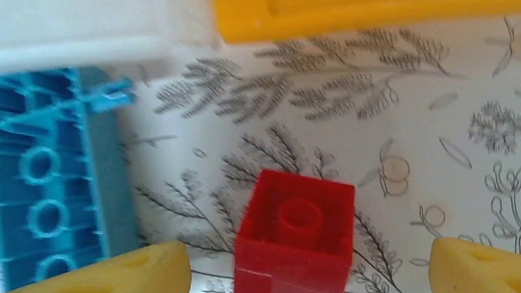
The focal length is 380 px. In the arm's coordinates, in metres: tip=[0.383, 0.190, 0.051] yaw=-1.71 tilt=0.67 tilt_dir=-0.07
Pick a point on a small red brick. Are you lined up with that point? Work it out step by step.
Small red brick: at (295, 245)
Spot straight below the gripper: (310, 254)
Gap right in the picture ≈ -0.005 m
Gap up in the picture ≈ 0.001 m
Picture right, in the arm's axes = (cos(yaw), sin(yaw)) = (cos(-1.71), sin(-1.71)) = (-0.139, -0.990)
Picture up, in the arm's axes = (-sin(yaw), cos(yaw)) = (0.990, -0.139)
Move = gap right × picture right + gap up × picture up = -0.005 × (-0.139, -0.990) + 0.001 × (0.990, -0.139) = (0.002, 0.005) m
Target = tip + move = (0.383, 0.190) + (0.002, 0.005) = (0.385, 0.195) m
Distance to move = √(0.002² + 0.005²) = 0.005 m
Lined up (within 0.02 m)? 0.005 < 0.02, so yes
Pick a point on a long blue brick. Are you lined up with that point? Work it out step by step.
Long blue brick: at (47, 192)
Spot straight below the gripper: (310, 254)
Gap right in the picture ≈ -0.080 m
Gap up in the picture ≈ 0.017 m
Picture right, in the arm's axes = (cos(yaw), sin(yaw)) = (cos(-1.71), sin(-1.71)) = (-0.139, -0.990)
Picture up, in the arm's axes = (-sin(yaw), cos(yaw)) = (0.990, -0.139)
Move = gap right × picture right + gap up × picture up = -0.080 × (-0.139, -0.990) + 0.017 × (0.990, -0.139) = (0.028, 0.077) m
Target = tip + move = (0.383, 0.190) + (0.028, 0.077) = (0.411, 0.267) m
Distance to move = √(0.028² + 0.077²) = 0.082 m
Lined up (within 0.02 m)? 0.082 ≥ 0.02, so no
